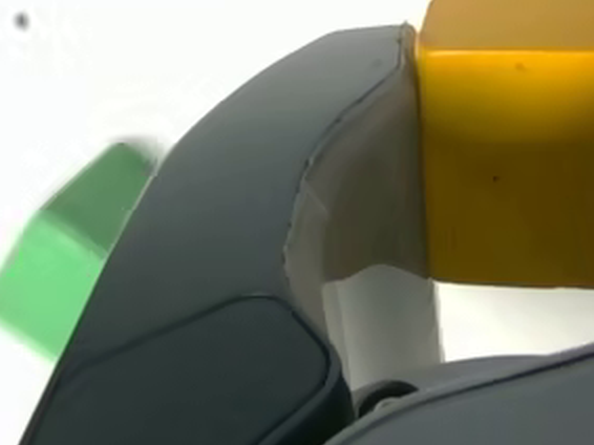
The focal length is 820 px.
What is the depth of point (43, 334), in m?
0.202
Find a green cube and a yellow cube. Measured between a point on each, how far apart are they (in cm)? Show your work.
Green cube: pixel (66, 255), depth: about 19.2 cm
Yellow cube: pixel (561, 120), depth: about 10.9 cm
Gap across the image: about 10.7 cm
Depth gap = 19.2 - 10.9 = 8.3 cm
Total distance = sqrt(gap across the image^2 + depth gap^2) = sqrt(10.7^2 + 8.3^2) = 13.5 cm
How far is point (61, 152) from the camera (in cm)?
22.8
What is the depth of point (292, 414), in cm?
6.6
